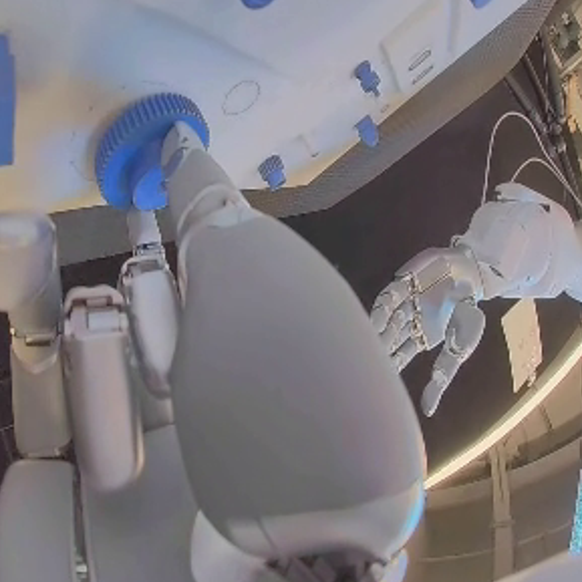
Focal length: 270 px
<question>How long would a straight line from the surface at (x=41, y=188) to the surface at (x=413, y=79) be in centimeters?</question>
<answer>30.0 cm.</answer>
<question>Is the surface at (x=45, y=156) at a shallower depth than the surface at (x=21, y=119)? Yes or no?</question>
<answer>No.</answer>
<question>The surface at (x=329, y=186) or the surface at (x=87, y=135), which one's closer?</question>
<answer>The surface at (x=87, y=135).</answer>
<question>Pick the nearer of the surface at (x=97, y=168) and the surface at (x=413, y=79).</question>
<answer>The surface at (x=97, y=168).</answer>
<question>Give me the range from the camera to the surface at (x=41, y=188). Answer in centimeters.</question>
<answer>8.6 cm.</answer>
